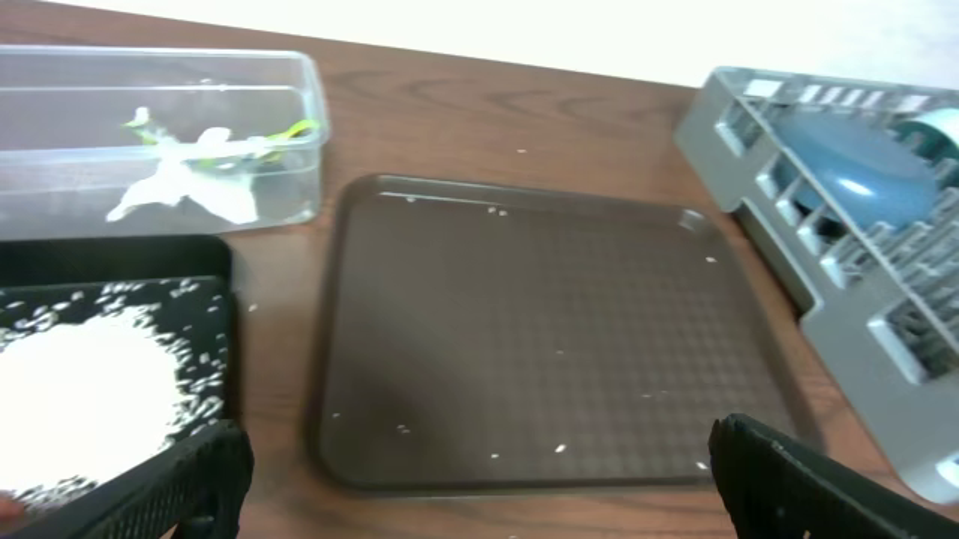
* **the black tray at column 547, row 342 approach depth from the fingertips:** 10.8 in
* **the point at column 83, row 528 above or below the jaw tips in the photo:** below
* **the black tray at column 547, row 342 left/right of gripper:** right
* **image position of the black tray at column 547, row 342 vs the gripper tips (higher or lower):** higher
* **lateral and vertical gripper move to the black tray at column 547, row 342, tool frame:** 2.1 in right, 6.5 in down
